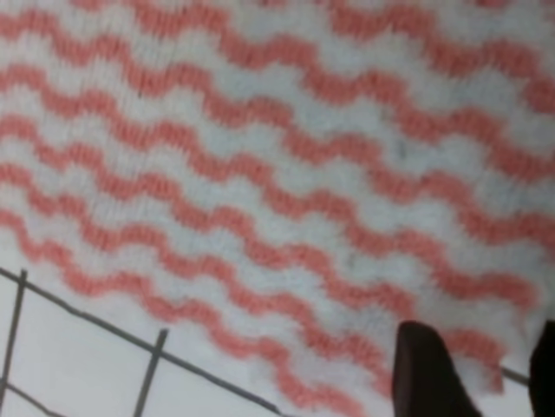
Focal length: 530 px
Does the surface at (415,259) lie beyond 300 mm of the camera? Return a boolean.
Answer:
False
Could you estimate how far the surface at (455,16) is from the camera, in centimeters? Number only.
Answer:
10.8
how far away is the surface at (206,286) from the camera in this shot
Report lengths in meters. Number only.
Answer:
0.140
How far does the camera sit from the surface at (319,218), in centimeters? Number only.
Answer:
12.6
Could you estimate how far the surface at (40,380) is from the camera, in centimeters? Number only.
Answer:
16.9
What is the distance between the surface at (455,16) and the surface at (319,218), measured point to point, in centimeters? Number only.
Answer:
5.1
